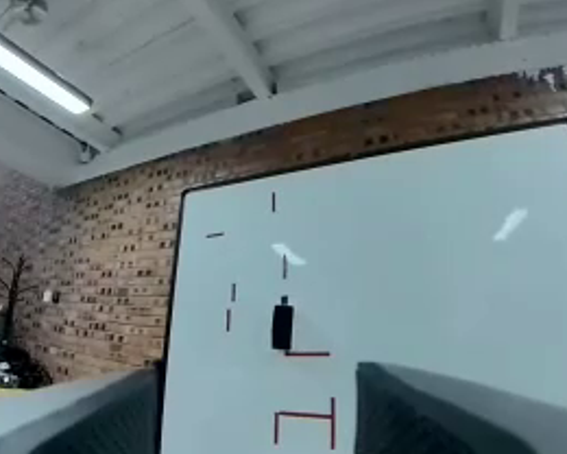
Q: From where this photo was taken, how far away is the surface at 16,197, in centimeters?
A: around 318.8 cm
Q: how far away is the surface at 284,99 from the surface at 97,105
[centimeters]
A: around 158.8 cm
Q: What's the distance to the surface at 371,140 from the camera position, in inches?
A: around 67.3 in
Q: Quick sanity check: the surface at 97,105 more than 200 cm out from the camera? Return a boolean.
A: true
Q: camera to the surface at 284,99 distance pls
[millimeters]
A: around 2050 mm
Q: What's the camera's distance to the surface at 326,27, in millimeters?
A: around 1799 mm
